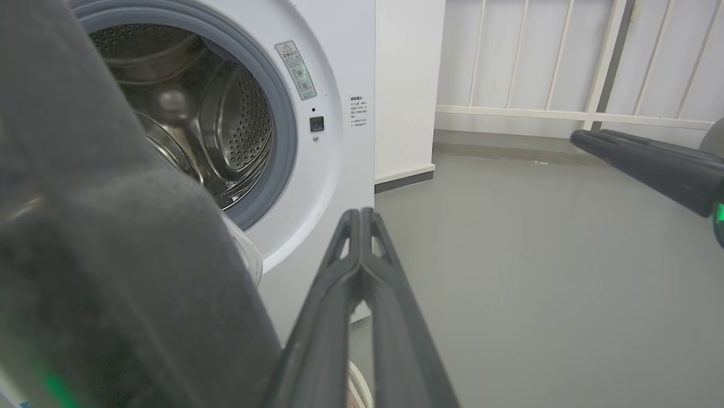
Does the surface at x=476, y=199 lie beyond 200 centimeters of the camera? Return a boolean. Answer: False
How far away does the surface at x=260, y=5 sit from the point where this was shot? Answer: 38.4 centimeters.
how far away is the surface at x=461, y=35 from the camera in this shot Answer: 175.0 centimeters.
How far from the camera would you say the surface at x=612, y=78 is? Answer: 169.4 centimeters.
